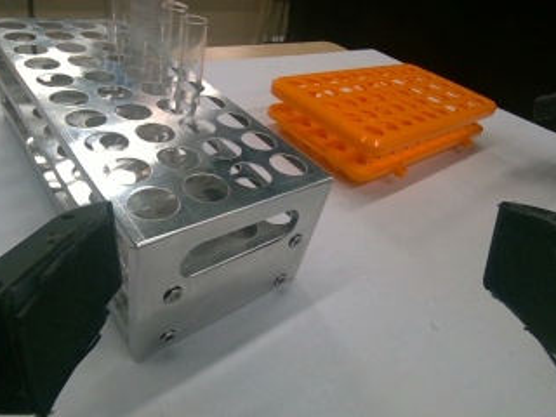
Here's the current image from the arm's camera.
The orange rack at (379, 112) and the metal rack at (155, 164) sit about 245 millimeters from each other.
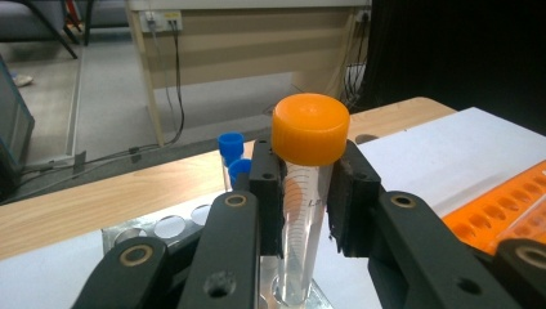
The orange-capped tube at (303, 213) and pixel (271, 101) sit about 2057 millimeters from each other.
